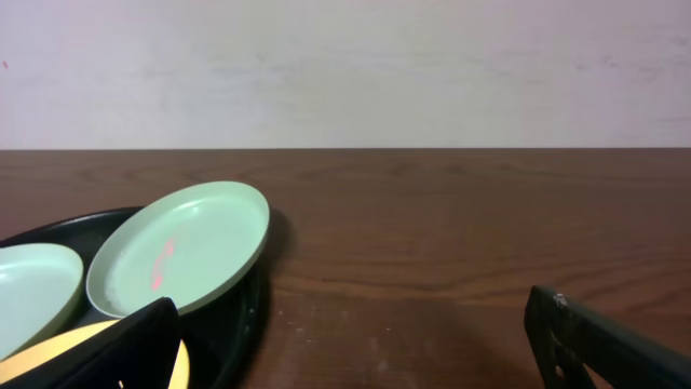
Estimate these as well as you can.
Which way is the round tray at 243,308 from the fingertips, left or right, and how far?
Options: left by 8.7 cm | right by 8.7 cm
left by 8.7 cm
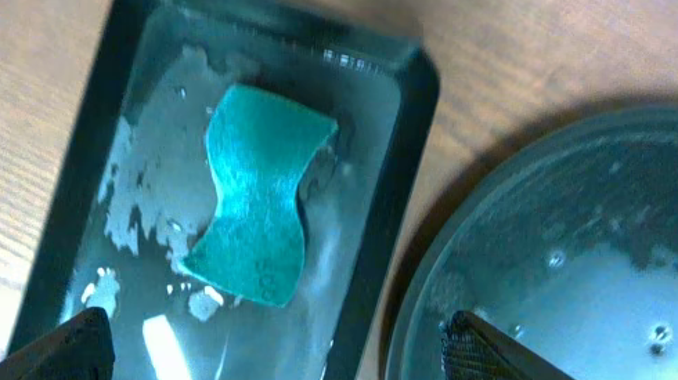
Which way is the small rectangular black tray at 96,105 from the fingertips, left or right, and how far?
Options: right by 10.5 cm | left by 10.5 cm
left by 10.5 cm
